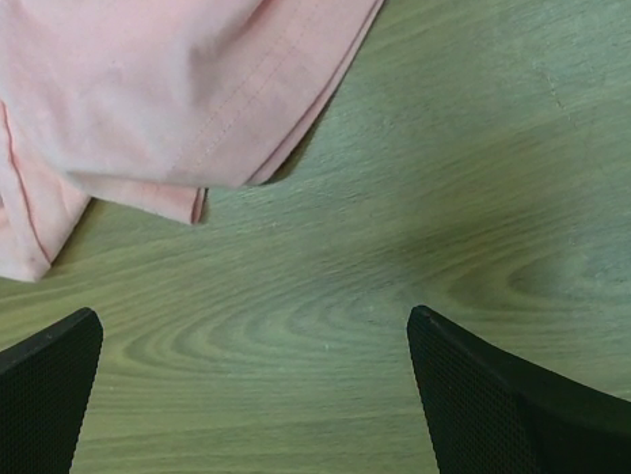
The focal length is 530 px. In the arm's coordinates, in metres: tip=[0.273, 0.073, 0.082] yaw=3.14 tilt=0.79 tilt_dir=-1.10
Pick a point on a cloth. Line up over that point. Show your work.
Cloth: pixel (31, 68)
Where the gripper would land: (330, 268)
Gap right in the picture ≈ -0.126 m
Gap up in the picture ≈ 0.082 m
Picture right, in the arm's axes = (cos(yaw), sin(yaw)) = (cos(3.14), sin(3.14)) = (-1.000, 0.002)
Picture up, in the arm's axes = (-sin(yaw), cos(yaw)) = (-0.002, -1.000)
Move = gap right × picture right + gap up × picture up = -0.126 × (-1.000, 0.002) + 0.082 × (-0.002, -1.000) = (0.126, -0.082) m
New position = tip + move = (0.273, 0.073) + (0.126, -0.082) = (0.399, -0.009) m
Distance to move = √(0.126² + (-0.082)²) = 0.150 m
Lined up before moving (within 0.02 m)? 0.150 ≥ 0.02, so no
